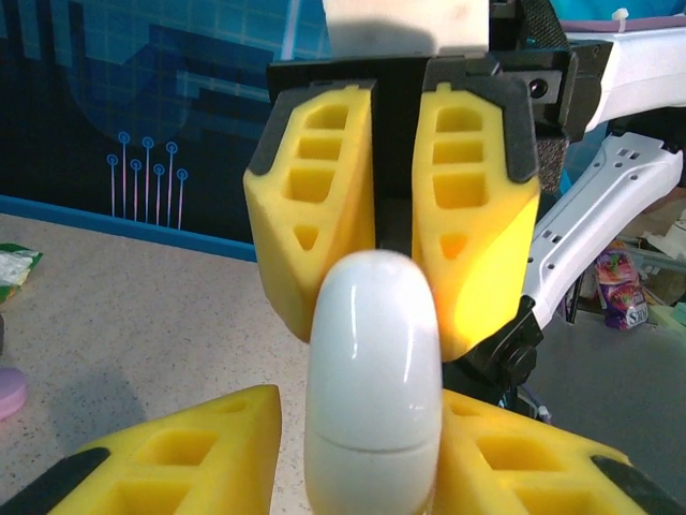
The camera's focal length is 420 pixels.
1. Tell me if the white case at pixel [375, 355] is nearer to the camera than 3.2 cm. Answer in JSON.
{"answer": false}
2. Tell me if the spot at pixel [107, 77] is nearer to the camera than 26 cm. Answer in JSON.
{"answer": false}
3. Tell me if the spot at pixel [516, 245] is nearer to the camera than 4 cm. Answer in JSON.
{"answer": false}
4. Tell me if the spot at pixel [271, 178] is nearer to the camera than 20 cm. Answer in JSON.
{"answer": true}
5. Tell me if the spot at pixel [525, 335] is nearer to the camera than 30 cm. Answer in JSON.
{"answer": false}
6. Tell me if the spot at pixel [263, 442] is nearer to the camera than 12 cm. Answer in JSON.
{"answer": true}
